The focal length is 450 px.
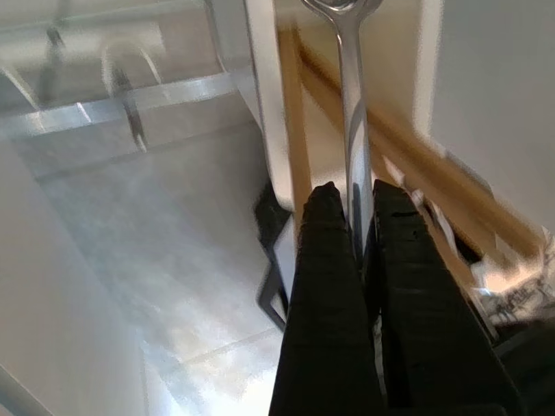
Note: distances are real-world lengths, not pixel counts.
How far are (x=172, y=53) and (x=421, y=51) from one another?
0.538m

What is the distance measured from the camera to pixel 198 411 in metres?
1.287

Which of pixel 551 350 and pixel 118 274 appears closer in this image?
pixel 551 350

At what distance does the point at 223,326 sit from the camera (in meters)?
1.127

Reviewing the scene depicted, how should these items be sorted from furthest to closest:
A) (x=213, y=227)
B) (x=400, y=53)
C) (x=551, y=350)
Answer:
1. (x=213, y=227)
2. (x=551, y=350)
3. (x=400, y=53)

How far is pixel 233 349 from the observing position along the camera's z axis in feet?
3.888

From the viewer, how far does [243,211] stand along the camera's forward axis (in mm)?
957

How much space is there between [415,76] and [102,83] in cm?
55.6

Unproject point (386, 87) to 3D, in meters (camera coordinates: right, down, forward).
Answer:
(0.053, -0.058, 0.212)

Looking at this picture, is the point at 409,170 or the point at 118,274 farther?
the point at 118,274

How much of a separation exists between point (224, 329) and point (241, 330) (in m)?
0.045

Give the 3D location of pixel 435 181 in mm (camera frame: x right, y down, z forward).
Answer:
(71, -12, 194)

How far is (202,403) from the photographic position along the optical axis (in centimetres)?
127.1

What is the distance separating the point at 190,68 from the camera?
67.7cm

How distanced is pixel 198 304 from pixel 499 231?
964mm

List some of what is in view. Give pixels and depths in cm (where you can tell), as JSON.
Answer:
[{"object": "thin light-brown wooden chopsticks", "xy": [434, 180], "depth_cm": 19.4}, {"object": "slim silver metal utensil handle", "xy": [354, 124]}]

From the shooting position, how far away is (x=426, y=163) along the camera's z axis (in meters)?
0.197

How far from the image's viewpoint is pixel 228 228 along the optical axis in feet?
3.188
